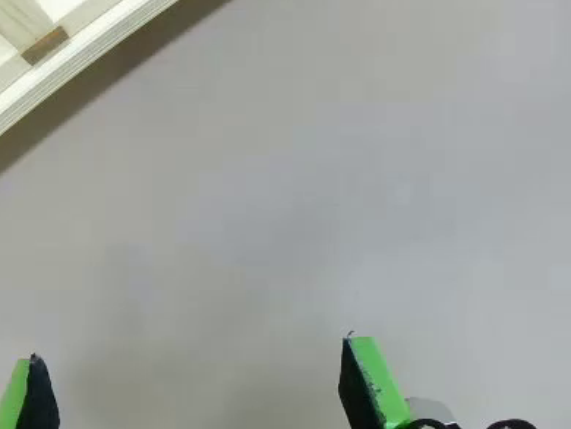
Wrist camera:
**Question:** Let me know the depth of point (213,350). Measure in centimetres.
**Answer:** 24 centimetres

